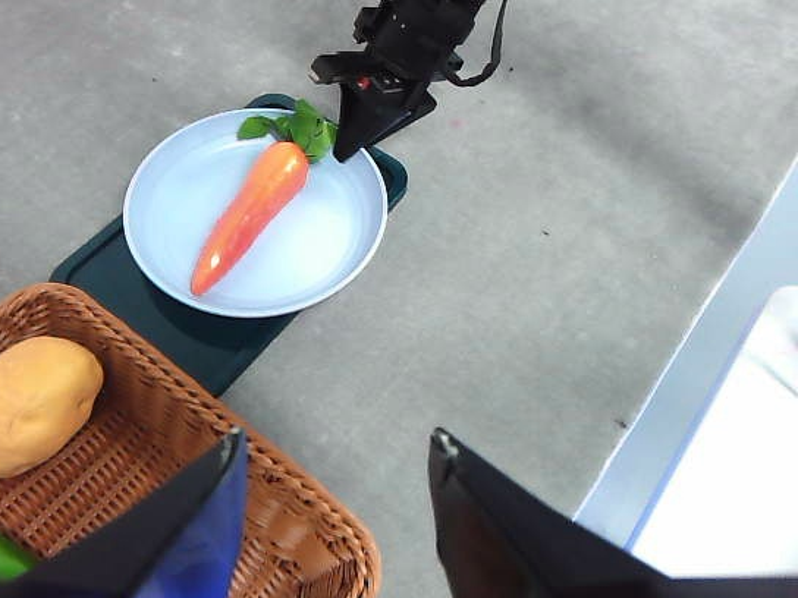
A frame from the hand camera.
Query: Along the approach direction, how far must the gripper still advance to reach the tray located at (140, 295)? Reply in plain English.
Result: Close to 36.2 cm.
Query: find the forward offset of the plate located at (316, 245) from the fingertips along the approach axis
Reply in plain English.
Result: The plate located at (316, 245) is 39.5 cm ahead.
Query: Distance from the end of the fingers to the carrot located at (244, 219), please. Reply in plain English.
Result: Approximately 38.8 cm.
